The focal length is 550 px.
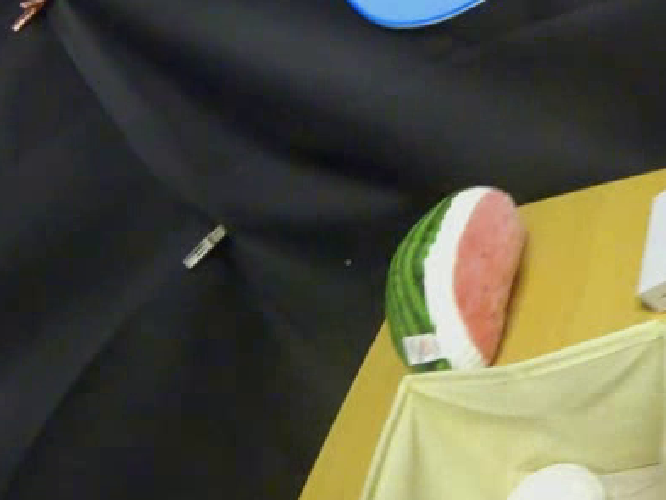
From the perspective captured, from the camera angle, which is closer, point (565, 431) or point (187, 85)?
point (565, 431)

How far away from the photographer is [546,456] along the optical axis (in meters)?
0.355

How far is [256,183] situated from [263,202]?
0.041m

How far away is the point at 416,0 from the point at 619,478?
72.3cm

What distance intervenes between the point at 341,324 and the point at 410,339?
0.512 metres

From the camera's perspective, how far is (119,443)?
0.872m

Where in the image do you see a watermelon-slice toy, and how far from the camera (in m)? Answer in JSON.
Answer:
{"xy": [458, 278], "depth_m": 0.564}

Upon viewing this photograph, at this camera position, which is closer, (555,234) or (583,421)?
(583,421)

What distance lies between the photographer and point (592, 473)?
34.1cm

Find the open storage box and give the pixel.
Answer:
(663, 383)

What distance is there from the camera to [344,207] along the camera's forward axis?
98.0 cm

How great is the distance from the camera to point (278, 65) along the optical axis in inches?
33.78

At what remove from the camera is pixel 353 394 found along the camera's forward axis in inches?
29.99

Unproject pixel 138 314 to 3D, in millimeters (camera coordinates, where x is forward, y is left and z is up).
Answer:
(977, 368, -115)

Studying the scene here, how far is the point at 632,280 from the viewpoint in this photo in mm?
529

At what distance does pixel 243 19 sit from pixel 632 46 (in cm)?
60.0

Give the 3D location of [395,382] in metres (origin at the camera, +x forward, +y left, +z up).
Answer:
(0.699, -0.076, -0.193)

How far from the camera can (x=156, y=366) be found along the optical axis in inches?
37.71

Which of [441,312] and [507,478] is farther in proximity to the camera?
[441,312]
